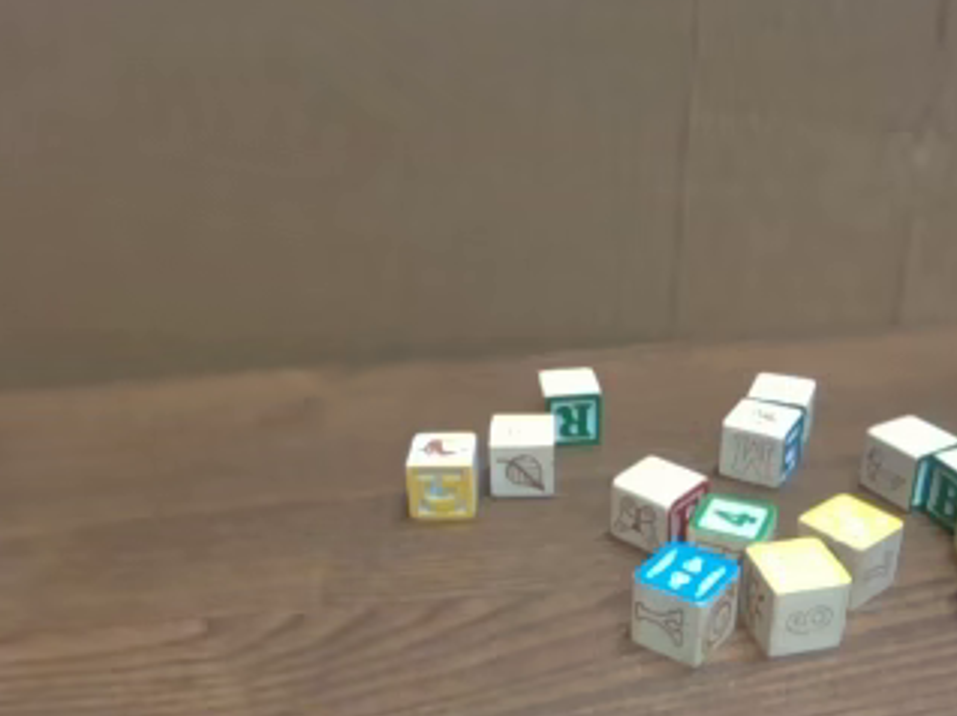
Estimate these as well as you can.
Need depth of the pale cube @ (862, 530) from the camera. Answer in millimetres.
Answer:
Looks like 383 millimetres.
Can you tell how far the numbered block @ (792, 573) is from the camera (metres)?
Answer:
It's 0.359 metres away.
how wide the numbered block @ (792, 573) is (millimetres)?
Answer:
roughly 36 millimetres
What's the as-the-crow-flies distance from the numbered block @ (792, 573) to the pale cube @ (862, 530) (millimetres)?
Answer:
I get 44 millimetres.
